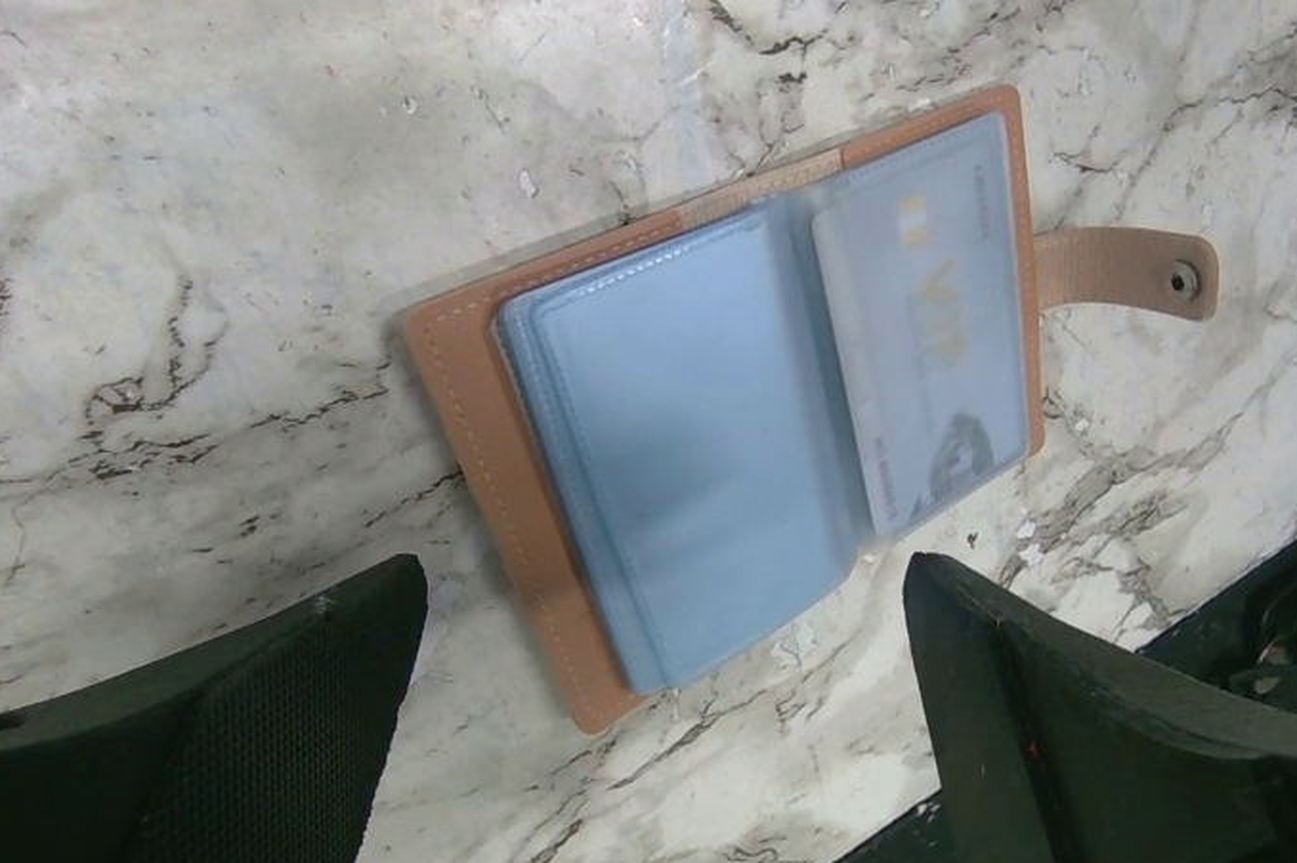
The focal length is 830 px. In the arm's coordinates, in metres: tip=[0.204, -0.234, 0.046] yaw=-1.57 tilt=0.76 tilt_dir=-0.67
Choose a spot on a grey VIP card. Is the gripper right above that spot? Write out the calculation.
Grey VIP card: pixel (914, 220)
Spot straight below the gripper: (607, 528)
Gap right in the picture ≈ 0.077 m
Gap up in the picture ≈ 0.060 m
Picture right, in the arm's axes = (cos(yaw), sin(yaw)) = (cos(-1.57), sin(-1.57)) = (0.001, -1.000)
Picture up, in the arm's axes = (-sin(yaw), cos(yaw)) = (1.000, 0.001)
Move = gap right × picture right + gap up × picture up = 0.077 × (0.001, -1.000) + 0.060 × (1.000, 0.001) = (0.060, -0.077) m
Goal = tip + move = (0.204, -0.234) + (0.060, -0.077) = (0.264, -0.311) m
Length of the move = √(0.060² + (-0.077)²) = 0.098 m
Lined up (within 0.02 m)? 0.098 ≥ 0.02, so no
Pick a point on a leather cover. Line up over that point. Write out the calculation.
Leather cover: pixel (451, 335)
Spot straight below the gripper: (607, 528)
Gap right in the picture ≈ -0.027 m
Gap up in the picture ≈ 0.041 m
Picture right, in the arm's axes = (cos(yaw), sin(yaw)) = (cos(-1.57), sin(-1.57)) = (0.001, -1.000)
Picture up, in the arm's axes = (-sin(yaw), cos(yaw)) = (1.000, 0.001)
Move = gap right × picture right + gap up × picture up = -0.027 × (0.001, -1.000) + 0.041 × (1.000, 0.001) = (0.041, 0.027) m
Goal = tip + move = (0.204, -0.234) + (0.041, 0.027) = (0.245, -0.207) m
Length of the move = √(0.041² + 0.027²) = 0.049 m
Lined up before the move (within 0.02 m)? 0.049 ≥ 0.02, so no
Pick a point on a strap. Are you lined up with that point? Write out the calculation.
Strap: pixel (1145, 268)
Spot straight below the gripper: (607, 528)
Gap right in the picture ≈ 0.140 m
Gap up in the picture ≈ 0.049 m
Picture right, in the arm's axes = (cos(yaw), sin(yaw)) = (cos(-1.57), sin(-1.57)) = (0.001, -1.000)
Picture up, in the arm's axes = (-sin(yaw), cos(yaw)) = (1.000, 0.001)
Move = gap right × picture right + gap up × picture up = 0.140 × (0.001, -1.000) + 0.049 × (1.000, 0.001) = (0.049, -0.140) m
Goal = tip + move = (0.204, -0.234) + (0.049, -0.140) = (0.253, -0.374) m
Length of the move = √(0.049² + (-0.140)²) = 0.148 m
Lined up (within 0.02 m)? 0.148 ≥ 0.02, so no
